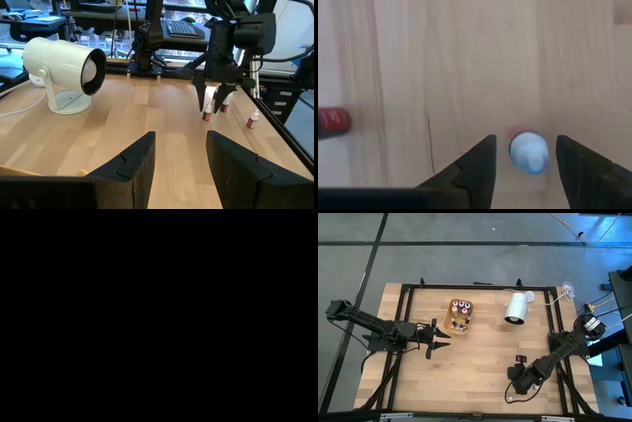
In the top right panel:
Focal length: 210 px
the white-capped bottle near (527, 152), width
Reply in plain English. Best guess: 2.0 centimetres.
In three-dimensional space, how far apart are the white-capped bottle near (527, 152) and the red-bodied bottle near (321, 123)? Reply in plain English. The distance is about 10.1 centimetres.
Tell me the distance from the viewpoint to the white-capped bottle near (527, 152). Reply in plain English. It's about 10.2 centimetres away.
Along the viewing direction, how far away is the red-bodied bottle near (321, 123)? Reply in plain English. The red-bodied bottle near (321, 123) sits about 10.3 centimetres away.
